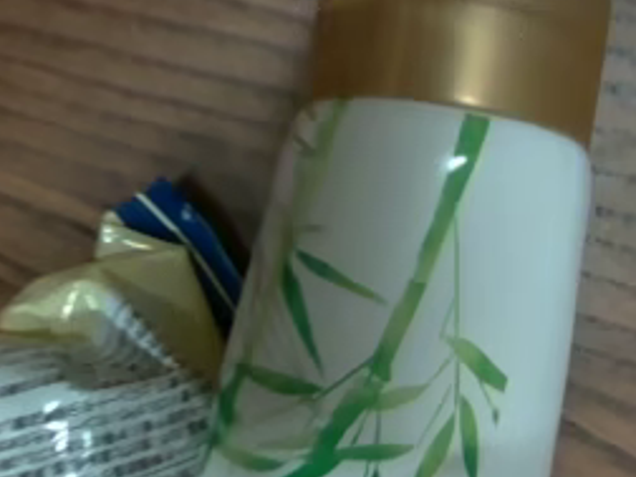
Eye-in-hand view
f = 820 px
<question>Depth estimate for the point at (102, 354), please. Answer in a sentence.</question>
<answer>The point at (102, 354) sits about 0.138m away.</answer>
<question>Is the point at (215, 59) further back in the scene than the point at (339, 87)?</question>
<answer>Yes</answer>
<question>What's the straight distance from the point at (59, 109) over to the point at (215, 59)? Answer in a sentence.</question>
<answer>It's about 0.035m.</answer>
